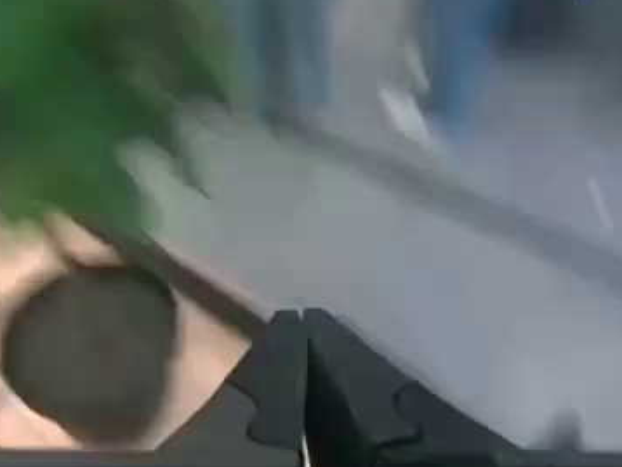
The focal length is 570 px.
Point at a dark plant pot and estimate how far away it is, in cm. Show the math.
Location: (89, 335)
Opposite edges: (2, 354), (174, 354)
Size in the image = 174 − 2 = 172 px
Physical size ≈ 10.7 cm
Distance = focal length × physical size ÷ size in the image = 570 × 10.7 ÷ 172 = 35.5 cm
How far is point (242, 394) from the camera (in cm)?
6.8
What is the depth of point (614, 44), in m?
1.092
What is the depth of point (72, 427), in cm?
37.6
